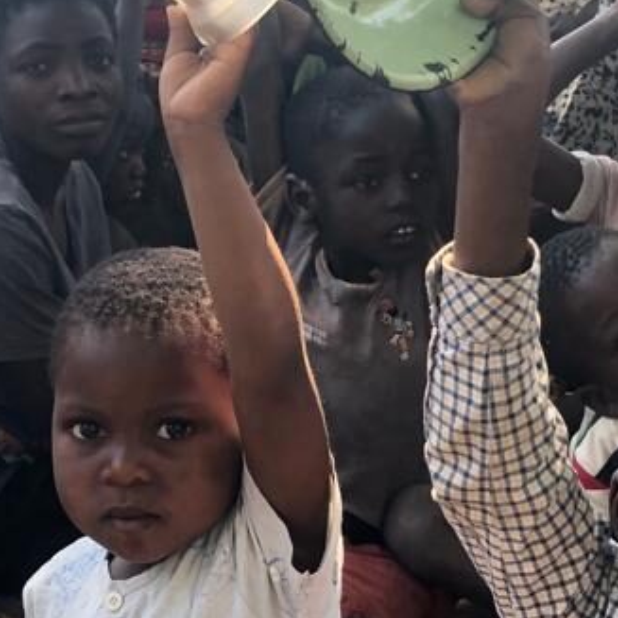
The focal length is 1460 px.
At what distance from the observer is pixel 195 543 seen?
5.83 feet

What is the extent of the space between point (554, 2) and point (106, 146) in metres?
1.38

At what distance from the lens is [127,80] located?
4.02 metres

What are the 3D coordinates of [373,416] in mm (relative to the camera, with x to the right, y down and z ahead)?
(132, 221, 2969)

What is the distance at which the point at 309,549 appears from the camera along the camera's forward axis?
5.50ft

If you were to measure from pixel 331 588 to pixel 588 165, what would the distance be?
5.18 ft

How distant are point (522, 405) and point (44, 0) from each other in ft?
7.40

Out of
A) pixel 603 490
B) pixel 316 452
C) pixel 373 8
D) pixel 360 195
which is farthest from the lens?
pixel 360 195

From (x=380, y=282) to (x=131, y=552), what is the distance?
139 centimetres

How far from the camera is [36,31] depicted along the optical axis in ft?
11.0

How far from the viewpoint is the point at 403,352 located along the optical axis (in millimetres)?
2975

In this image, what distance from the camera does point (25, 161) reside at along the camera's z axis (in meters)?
3.40

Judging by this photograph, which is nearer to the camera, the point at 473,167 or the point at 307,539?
the point at 473,167

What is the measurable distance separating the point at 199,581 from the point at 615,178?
1.65 meters

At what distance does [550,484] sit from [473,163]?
35 centimetres

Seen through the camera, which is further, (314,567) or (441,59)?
(314,567)

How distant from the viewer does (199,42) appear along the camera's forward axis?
4.83ft

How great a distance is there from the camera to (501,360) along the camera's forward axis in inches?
55.3

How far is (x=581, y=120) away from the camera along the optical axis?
12.6 feet

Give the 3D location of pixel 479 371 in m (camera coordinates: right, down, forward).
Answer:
(0.17, 0.06, 1.41)

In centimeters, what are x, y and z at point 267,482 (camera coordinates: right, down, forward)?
(-5, 20, 165)

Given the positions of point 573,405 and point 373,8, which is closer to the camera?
point 373,8

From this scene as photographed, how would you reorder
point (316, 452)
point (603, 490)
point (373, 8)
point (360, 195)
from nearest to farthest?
point (373, 8) < point (316, 452) < point (603, 490) < point (360, 195)
